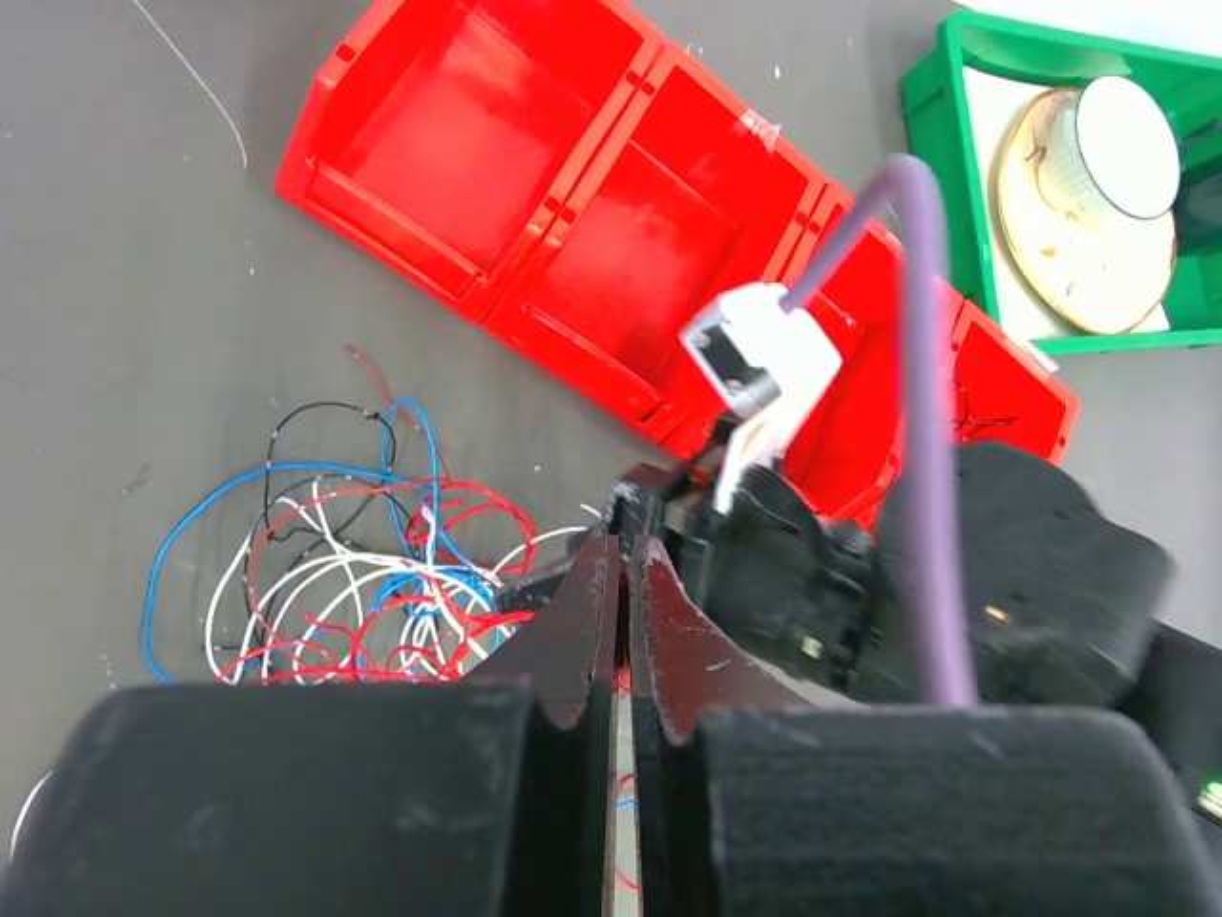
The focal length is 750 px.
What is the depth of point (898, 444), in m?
0.45
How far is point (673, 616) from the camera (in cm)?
10.0
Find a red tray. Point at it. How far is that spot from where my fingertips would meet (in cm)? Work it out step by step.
Where the fingertips would meet: at (625, 556), depth ≈ 14.9 cm
Red tray: at (451, 125), depth ≈ 43.1 cm
Forward = object depth - fingertip depth = 43.1 - 14.9 = 28.2 cm
Right of the fingertips ≈ -9.9 cm
Down from the fingertips ≈ -21.4 cm
Straight-line distance = sqrt(forward^2 + right^2 + down^2) = sqrt(28.2^2 + (-9.9)^2 + (-21.4)^2) = 36.8 cm
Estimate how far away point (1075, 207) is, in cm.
56.1
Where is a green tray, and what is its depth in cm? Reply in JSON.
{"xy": [1007, 48], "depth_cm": 55.8}
